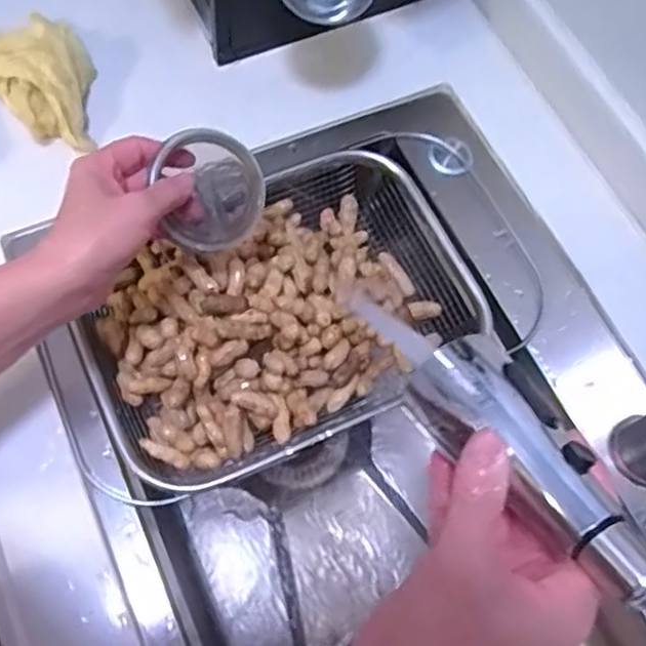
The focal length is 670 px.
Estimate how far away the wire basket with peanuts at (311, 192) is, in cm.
52.0
